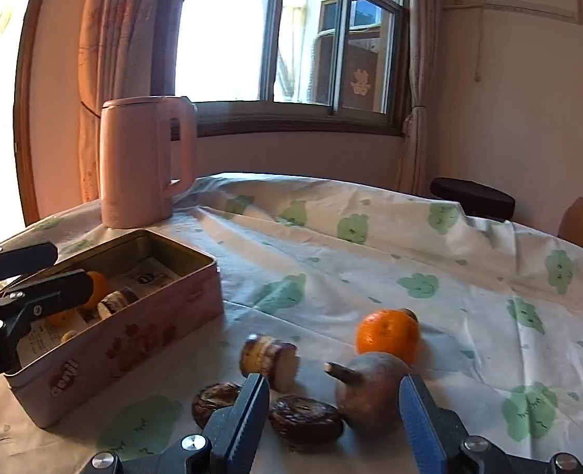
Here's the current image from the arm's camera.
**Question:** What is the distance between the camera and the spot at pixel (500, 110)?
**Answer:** The camera is 1.921 m from the spot at pixel (500, 110).

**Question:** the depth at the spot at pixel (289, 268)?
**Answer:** Maybe 0.344 m.

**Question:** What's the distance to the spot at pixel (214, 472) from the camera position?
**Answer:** I'd estimate 0.062 m.

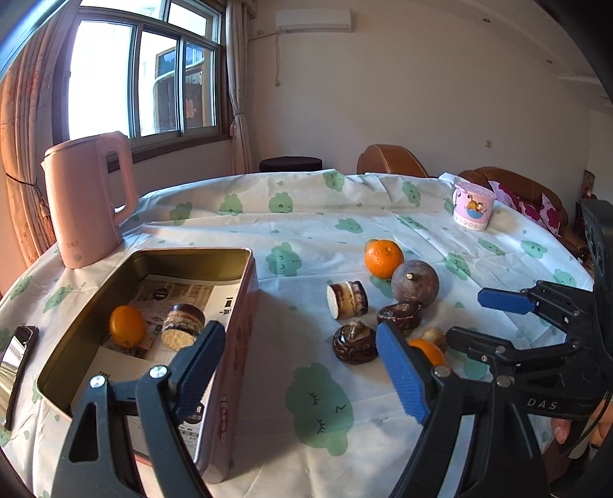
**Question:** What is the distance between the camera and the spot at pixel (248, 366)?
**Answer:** The camera is 0.165 m from the spot at pixel (248, 366).

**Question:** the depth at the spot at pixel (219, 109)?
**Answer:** Maybe 1.834 m.

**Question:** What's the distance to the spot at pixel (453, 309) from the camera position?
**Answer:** I'd estimate 0.210 m.

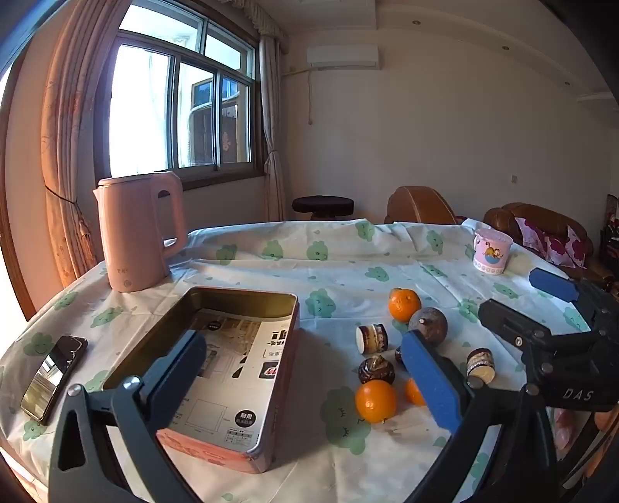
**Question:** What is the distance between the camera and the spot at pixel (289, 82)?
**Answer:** The camera is 2.154 m from the spot at pixel (289, 82).

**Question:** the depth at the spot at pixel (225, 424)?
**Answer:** Maybe 0.164 m.

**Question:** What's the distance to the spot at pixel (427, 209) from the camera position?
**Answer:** I'd estimate 1.305 m.

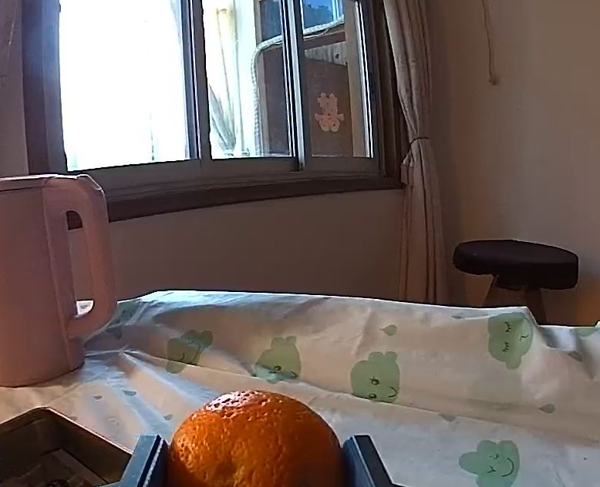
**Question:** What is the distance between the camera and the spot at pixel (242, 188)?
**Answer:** The camera is 1.637 m from the spot at pixel (242, 188).

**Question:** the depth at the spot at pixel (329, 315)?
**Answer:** Maybe 0.447 m.

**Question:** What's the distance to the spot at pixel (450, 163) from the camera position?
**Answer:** I'd estimate 2.544 m.

